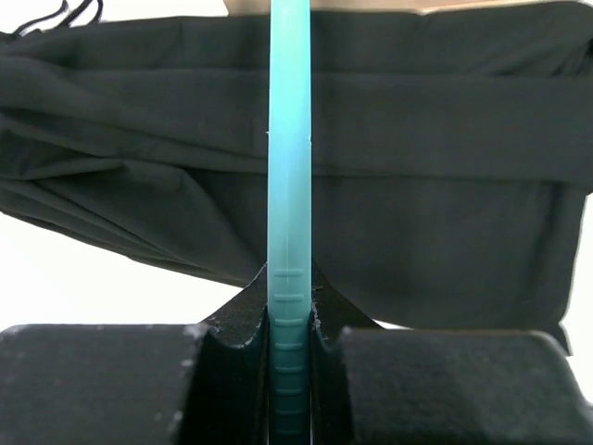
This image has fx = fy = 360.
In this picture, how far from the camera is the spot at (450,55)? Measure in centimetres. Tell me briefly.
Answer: I'd say 23.6 centimetres.
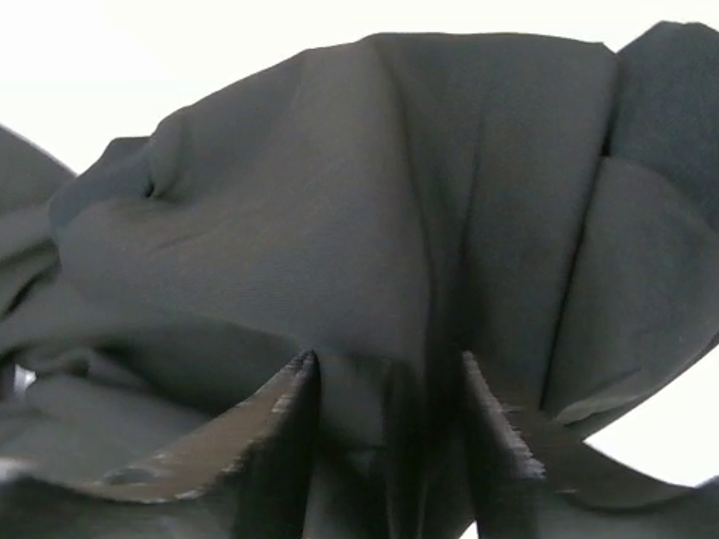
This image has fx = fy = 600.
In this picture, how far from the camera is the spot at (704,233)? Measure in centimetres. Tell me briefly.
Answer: I'd say 16.2 centimetres.
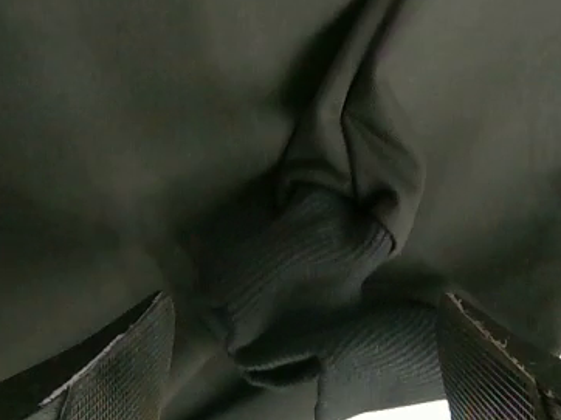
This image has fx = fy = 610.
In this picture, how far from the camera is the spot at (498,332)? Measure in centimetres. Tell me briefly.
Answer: I'd say 11.5 centimetres.
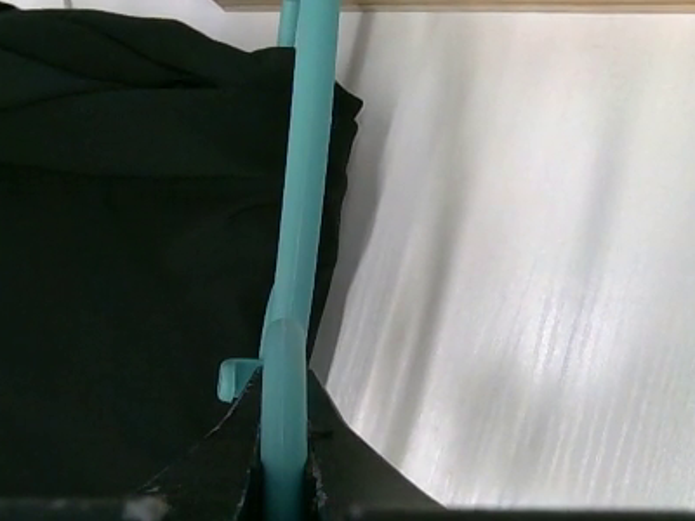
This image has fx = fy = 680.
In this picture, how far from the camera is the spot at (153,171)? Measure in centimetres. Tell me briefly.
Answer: I'd say 25.9 centimetres.
